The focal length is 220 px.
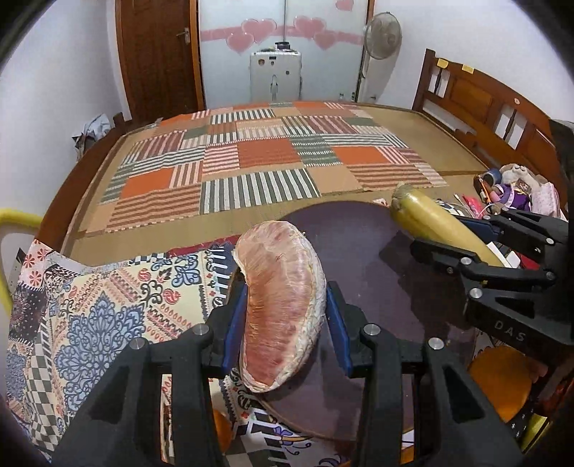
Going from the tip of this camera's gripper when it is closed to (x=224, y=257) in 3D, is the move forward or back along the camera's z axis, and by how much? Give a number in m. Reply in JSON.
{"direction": "forward", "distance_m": 0.059}

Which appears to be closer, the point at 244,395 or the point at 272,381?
the point at 272,381

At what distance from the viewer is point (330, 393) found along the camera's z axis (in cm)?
10.6

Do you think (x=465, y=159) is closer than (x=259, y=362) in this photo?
No

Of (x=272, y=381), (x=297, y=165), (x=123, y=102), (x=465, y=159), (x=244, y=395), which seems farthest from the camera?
(x=123, y=102)

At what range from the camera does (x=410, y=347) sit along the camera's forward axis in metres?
0.07

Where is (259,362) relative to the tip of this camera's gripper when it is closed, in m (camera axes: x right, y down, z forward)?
(-0.013, 0.026, -0.041)

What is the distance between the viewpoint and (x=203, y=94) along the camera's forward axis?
4.968 ft

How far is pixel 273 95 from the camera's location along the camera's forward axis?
1378 millimetres

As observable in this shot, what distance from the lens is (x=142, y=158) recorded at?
2.159 ft

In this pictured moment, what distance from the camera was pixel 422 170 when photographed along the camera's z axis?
65.3 cm

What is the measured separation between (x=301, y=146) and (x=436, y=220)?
62.5cm

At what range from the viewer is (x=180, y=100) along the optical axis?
1.89 metres

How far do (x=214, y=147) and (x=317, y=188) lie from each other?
1.294 feet

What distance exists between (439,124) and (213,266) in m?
1.59

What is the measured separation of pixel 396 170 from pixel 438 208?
583mm

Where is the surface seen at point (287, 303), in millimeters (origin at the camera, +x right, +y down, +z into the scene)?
(0, 34, 102)

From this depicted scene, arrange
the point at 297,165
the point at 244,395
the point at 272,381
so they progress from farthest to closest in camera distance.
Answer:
the point at 297,165 → the point at 244,395 → the point at 272,381

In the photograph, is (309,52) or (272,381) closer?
(272,381)

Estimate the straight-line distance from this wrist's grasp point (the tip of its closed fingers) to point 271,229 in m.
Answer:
0.04

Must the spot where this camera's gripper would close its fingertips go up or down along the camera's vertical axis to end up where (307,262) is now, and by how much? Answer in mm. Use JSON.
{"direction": "up", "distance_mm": 18}

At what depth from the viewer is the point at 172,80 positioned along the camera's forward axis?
169.3 centimetres

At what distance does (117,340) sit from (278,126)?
0.85 m

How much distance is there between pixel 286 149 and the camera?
674mm

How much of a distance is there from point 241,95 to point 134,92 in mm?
1345

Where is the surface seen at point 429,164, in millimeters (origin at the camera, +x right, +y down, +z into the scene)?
(548, -259, 696)

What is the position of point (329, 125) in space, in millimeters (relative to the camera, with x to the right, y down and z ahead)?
(175, -442, 832)
